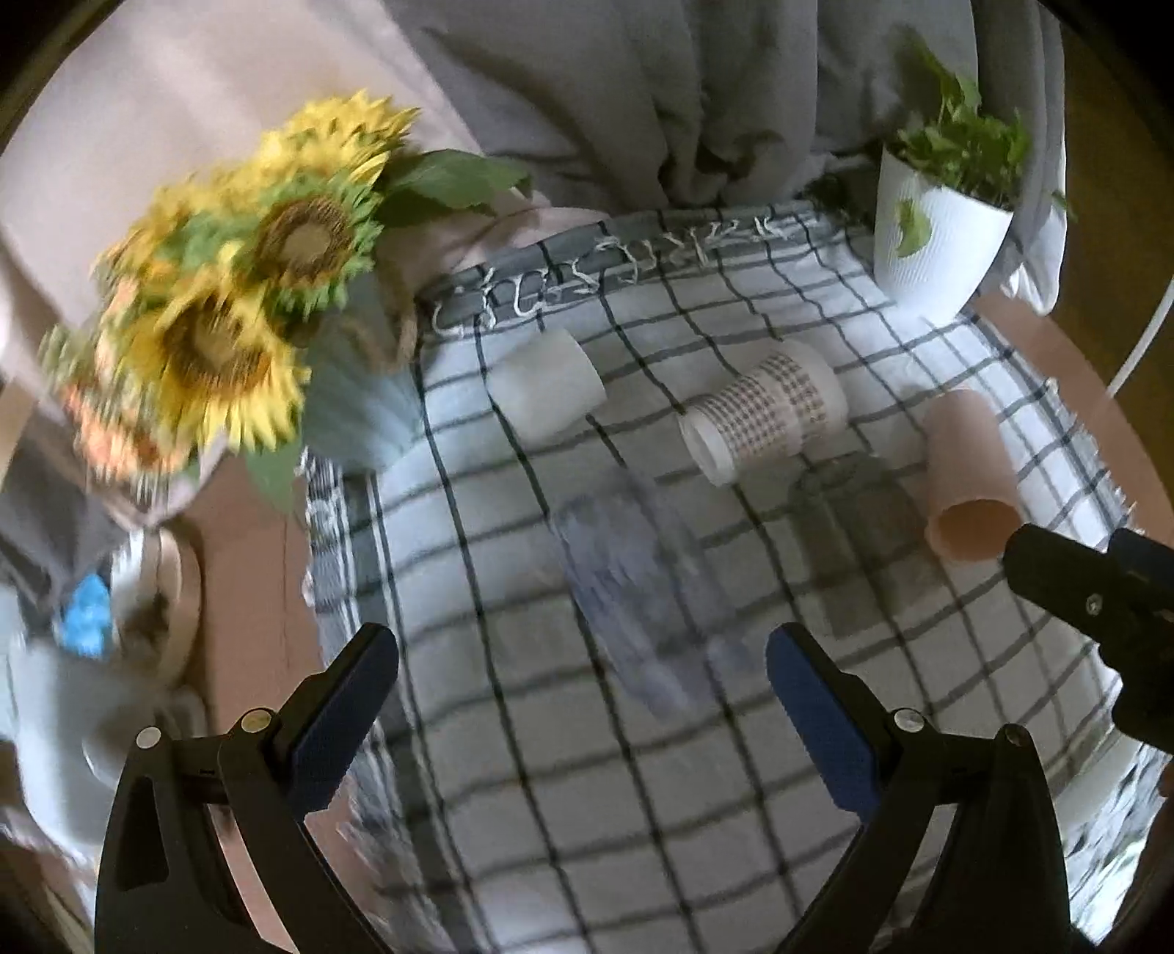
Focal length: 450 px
> How much is the width of the small white cup at (544, 385) (centimeters)? Return JSON.
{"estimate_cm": 6.6}
> The white ribbed plant pot at (935, 279) and the checked cloth at (527, 809): which one is nearer to the camera? Return JSON.
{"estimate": "checked cloth"}
> Which one's nearer, the houndstooth paper cup at (789, 402) or the small white cup at (544, 385)? Return JSON.
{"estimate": "houndstooth paper cup"}
> Kindly provide the distance between the houndstooth paper cup at (789, 402) and the checked cloth at (527, 809). Use centimeters. Return JSON.
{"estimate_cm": 28.1}
